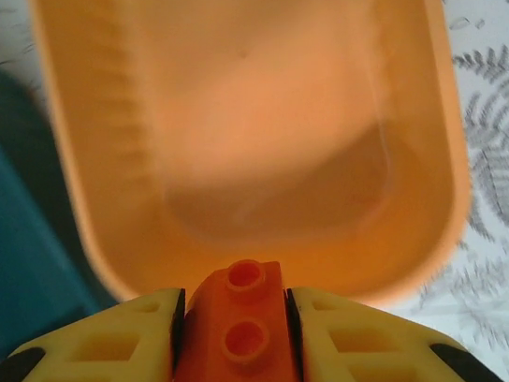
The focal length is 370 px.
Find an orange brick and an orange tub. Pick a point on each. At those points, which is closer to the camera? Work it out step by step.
Orange brick: pixel (235, 341), depth ≈ 8.0 cm
Orange tub: pixel (254, 95), depth ≈ 20.7 cm
Depths: 8.0 < 20.7
Closer: orange brick
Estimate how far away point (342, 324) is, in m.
0.070
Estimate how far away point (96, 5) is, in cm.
20.0
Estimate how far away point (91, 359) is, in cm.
6.5
